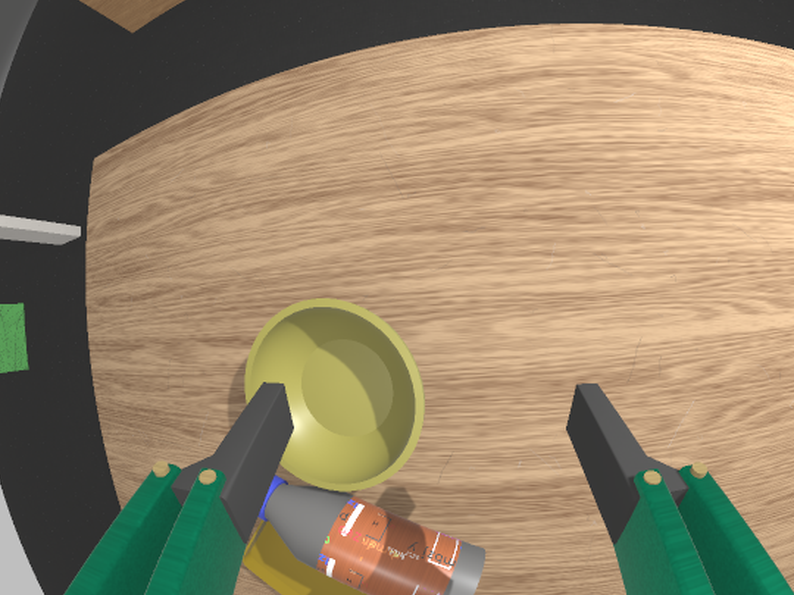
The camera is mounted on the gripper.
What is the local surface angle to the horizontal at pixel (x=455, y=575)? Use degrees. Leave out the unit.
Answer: 50
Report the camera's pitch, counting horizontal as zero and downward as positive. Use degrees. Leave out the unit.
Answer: 74
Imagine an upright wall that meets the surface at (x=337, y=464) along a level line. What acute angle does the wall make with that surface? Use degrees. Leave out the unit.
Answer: 36
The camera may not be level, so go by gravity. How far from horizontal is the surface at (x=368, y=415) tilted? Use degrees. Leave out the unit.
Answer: 0
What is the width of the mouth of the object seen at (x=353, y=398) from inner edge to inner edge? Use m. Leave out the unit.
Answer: 0.097
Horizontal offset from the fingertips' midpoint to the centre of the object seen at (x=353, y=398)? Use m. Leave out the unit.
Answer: 0.069
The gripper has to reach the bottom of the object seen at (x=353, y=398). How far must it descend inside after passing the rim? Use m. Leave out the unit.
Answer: 0.027
